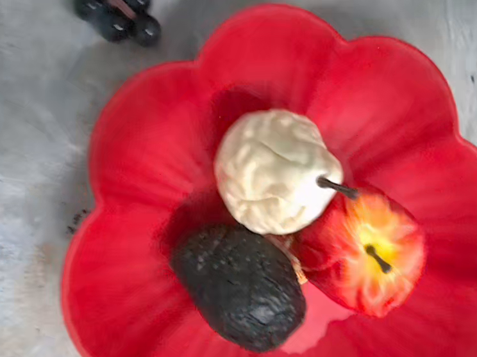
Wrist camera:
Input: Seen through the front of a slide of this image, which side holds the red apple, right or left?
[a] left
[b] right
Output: [b]
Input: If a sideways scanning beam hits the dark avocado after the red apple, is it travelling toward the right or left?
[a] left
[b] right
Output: [a]
